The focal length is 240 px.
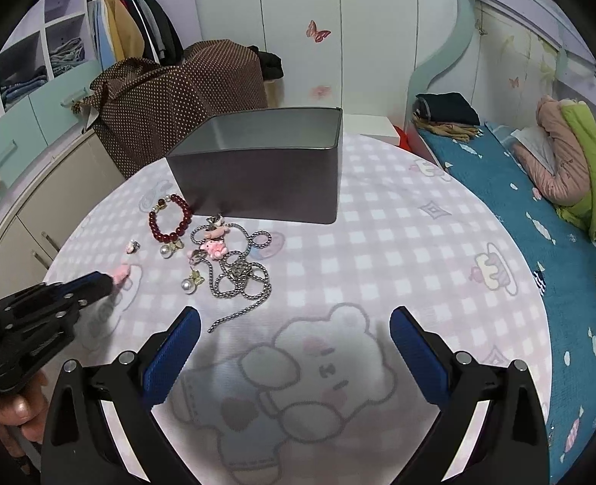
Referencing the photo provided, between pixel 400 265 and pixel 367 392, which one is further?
pixel 400 265

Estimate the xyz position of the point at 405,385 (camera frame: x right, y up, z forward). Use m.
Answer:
(0.061, -0.081, 0.105)

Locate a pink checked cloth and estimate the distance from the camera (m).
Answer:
(410, 261), 0.160 m

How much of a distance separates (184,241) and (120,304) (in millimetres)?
83

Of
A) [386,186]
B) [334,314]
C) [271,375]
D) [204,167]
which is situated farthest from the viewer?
[386,186]

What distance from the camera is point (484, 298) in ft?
0.426

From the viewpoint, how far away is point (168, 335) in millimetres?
80

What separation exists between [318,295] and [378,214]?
9.2 cm

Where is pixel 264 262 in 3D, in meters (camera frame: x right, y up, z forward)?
(-0.025, -0.014, 0.172)

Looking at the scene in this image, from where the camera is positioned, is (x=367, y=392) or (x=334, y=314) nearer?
(x=367, y=392)

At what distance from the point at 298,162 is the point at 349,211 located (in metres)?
0.071

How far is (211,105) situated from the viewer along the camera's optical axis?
22.70 inches

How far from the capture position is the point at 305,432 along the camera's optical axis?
95 millimetres

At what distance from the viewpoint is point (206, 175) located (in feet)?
0.574

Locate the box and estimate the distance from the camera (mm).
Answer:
(265, 166), 158 mm

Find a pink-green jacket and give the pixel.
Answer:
(563, 158)

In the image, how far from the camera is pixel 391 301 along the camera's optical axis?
142 mm

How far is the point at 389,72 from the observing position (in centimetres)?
93.4

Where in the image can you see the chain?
(238, 277)

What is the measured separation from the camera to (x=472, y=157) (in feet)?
2.482

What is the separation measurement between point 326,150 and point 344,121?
111.5 centimetres
